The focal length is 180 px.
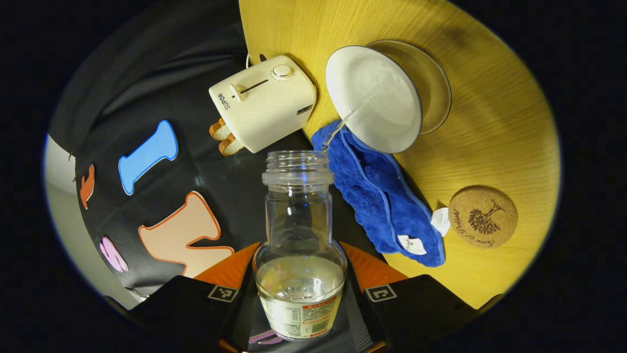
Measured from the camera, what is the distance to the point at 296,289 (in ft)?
0.26

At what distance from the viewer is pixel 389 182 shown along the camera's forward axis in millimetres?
208

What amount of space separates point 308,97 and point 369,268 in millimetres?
246

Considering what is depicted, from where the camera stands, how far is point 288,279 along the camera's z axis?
0.08 metres

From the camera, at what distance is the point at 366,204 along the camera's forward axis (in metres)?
0.27

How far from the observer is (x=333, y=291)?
0.270ft

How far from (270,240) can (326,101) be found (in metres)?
0.24

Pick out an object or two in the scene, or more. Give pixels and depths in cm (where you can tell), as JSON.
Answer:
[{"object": "round cork coaster", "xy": [482, 216]}, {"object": "blue cloth", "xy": [383, 203], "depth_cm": 23.8}, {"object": "white teacup", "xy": [375, 99]}]

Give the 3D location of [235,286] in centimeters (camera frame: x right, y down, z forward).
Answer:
(-4.2, 7.1, 7.3)

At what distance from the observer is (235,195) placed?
0.37 meters

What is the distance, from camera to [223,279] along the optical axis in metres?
0.08

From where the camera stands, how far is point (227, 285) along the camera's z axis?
72mm

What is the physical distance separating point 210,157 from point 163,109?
21.4 centimetres

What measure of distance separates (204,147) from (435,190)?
47.7 centimetres

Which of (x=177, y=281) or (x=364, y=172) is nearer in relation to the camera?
(x=177, y=281)

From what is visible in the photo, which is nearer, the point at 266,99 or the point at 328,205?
the point at 328,205

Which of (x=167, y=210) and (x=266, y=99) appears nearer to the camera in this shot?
(x=266, y=99)

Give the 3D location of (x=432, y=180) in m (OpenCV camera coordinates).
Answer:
(0.138, 0.006, 0.167)
